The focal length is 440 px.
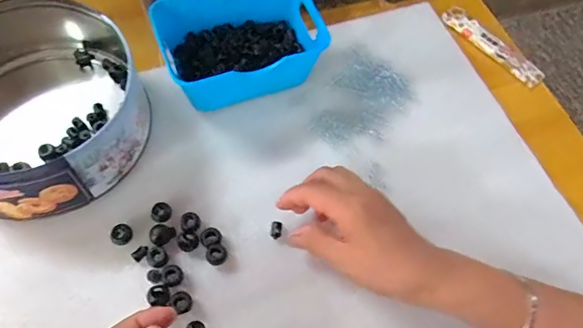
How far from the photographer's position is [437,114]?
46.0cm

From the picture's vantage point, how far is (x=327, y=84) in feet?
1.511

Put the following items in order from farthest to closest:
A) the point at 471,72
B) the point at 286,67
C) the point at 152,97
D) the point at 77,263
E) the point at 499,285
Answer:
1. the point at 471,72
2. the point at 152,97
3. the point at 286,67
4. the point at 77,263
5. the point at 499,285

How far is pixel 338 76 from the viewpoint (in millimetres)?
464

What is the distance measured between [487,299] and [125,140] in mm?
312

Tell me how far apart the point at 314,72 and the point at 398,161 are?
0.129m

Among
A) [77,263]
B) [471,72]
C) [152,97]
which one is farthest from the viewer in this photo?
[471,72]

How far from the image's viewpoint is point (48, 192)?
35.3 centimetres

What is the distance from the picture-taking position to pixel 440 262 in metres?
0.323

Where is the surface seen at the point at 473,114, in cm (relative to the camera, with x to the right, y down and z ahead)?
(19.0, -5.2, 46.2)

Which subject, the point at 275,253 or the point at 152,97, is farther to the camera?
the point at 152,97

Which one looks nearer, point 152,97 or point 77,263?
point 77,263

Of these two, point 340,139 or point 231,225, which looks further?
point 340,139

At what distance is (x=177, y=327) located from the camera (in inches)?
13.78

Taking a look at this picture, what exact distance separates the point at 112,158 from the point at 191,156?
0.241 feet

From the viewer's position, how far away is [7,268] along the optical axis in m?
0.350

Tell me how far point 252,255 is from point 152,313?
0.366 ft

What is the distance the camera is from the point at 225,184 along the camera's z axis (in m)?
0.410

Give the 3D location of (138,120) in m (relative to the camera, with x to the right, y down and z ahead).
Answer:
(-0.137, -0.039, 0.394)

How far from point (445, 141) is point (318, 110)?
13.3cm

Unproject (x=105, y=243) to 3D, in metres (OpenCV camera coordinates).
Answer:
(-0.156, 0.066, 0.369)

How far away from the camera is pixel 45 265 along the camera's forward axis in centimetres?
35.5
